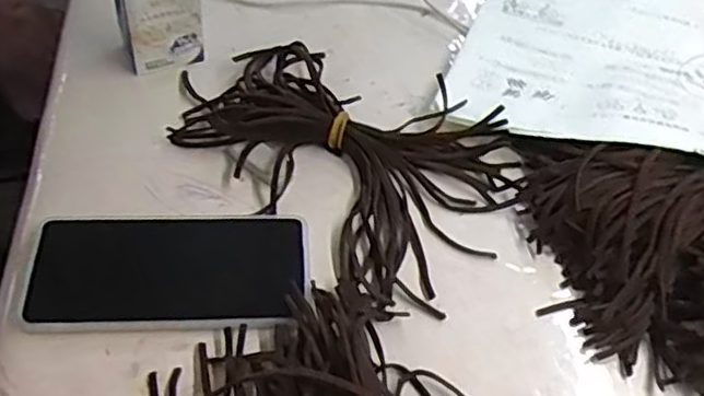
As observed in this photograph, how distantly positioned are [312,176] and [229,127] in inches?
2.61

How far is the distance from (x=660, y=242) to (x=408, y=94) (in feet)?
0.701

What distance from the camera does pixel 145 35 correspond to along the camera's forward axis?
51.3cm

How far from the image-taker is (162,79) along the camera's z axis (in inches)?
20.96

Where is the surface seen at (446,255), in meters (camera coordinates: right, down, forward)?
(0.061, 0.037, 0.456)

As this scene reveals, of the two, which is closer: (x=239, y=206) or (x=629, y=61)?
(x=239, y=206)

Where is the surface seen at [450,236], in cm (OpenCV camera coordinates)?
(6.5, 2.6, 46.4)

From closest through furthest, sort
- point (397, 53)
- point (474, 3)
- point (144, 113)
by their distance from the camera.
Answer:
point (144, 113) → point (397, 53) → point (474, 3)

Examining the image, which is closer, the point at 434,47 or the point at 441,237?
the point at 441,237

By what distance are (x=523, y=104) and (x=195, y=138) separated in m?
0.241

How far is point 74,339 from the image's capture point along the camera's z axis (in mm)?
399

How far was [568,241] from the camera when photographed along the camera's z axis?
1.483 ft

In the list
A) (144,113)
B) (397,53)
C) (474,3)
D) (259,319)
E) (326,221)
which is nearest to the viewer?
(259,319)

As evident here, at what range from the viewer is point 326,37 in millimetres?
570

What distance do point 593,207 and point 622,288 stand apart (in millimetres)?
55

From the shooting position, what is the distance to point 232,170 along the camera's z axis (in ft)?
1.575

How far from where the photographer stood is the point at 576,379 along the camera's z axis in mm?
410

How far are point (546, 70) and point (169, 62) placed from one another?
0.958 feet

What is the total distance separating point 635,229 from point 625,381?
9.4cm

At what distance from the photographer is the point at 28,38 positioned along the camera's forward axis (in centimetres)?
113.3

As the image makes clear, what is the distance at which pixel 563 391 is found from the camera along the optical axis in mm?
406

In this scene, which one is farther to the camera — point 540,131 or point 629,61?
point 629,61

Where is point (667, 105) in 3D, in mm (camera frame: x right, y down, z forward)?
(230, -67, 512)
